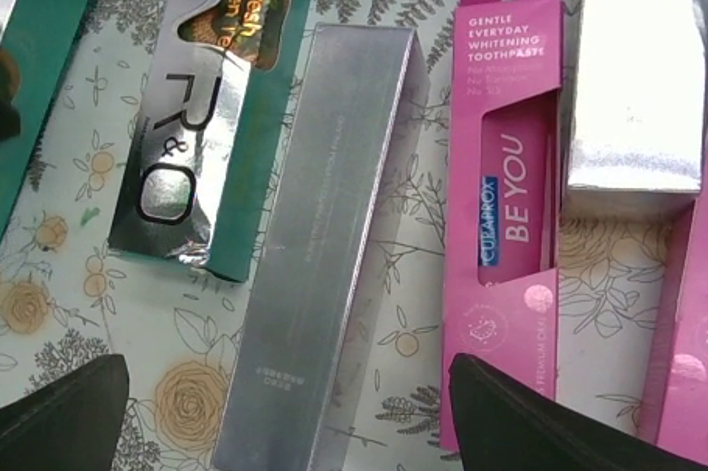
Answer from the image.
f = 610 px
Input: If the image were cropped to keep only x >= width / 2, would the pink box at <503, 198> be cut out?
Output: No.
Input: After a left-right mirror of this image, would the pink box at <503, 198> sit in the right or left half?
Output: Left.
